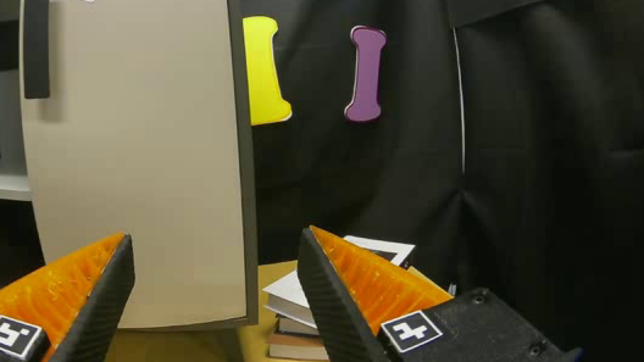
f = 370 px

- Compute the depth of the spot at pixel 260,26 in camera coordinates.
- Somewhere near 31.5 in.
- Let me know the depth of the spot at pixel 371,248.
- Roughly 24.6 in.
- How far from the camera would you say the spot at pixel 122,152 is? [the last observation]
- 12.3 in from the camera.
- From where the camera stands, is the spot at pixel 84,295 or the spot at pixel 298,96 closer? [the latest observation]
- Looks like the spot at pixel 84,295.
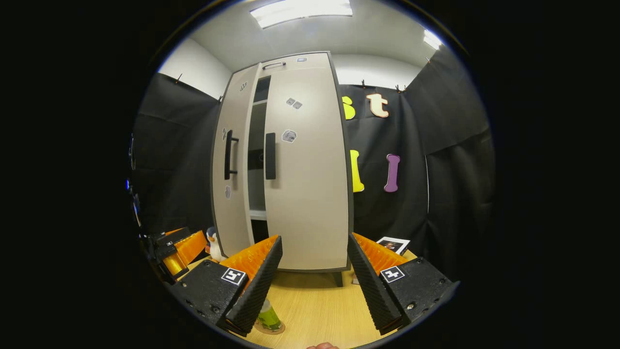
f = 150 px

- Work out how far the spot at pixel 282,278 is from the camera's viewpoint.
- 18.9 in or so.
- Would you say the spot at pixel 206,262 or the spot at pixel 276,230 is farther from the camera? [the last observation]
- The spot at pixel 276,230 is the more distant one.
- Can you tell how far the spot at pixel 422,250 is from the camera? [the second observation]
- The spot at pixel 422,250 sits about 31.9 in away.
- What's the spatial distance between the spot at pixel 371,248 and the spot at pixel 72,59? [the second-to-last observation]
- Roughly 21.4 in in a straight line.
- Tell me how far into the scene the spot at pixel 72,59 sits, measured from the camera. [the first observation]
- Approximately 10.5 in.
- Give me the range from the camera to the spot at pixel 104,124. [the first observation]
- It's about 11.7 in away.
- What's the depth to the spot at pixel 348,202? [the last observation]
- I'd estimate 14.4 in.
